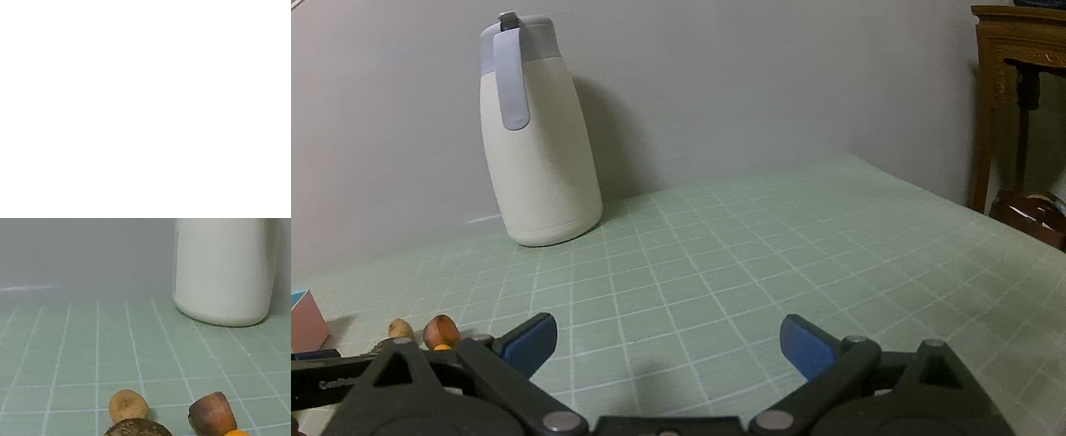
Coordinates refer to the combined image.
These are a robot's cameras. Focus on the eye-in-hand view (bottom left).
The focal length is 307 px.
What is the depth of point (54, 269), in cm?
42.8
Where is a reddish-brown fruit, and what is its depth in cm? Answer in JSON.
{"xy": [213, 415], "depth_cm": 17.8}
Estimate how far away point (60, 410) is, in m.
0.222
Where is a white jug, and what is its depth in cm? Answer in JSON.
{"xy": [225, 221], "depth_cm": 28.3}
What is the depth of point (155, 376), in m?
0.262
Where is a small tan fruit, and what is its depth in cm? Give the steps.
Pixel: (128, 406)
Endpoints: (108, 408), (146, 402)
Size in pixels = sqrt((146 - 108)^2 + (408 - 402)^2) = 38 px
Physical size ≈ 2.4 cm
Distance from the camera = focal length * physical size / size in pixels = 307 * 2.4 / 38 = 19.4 cm
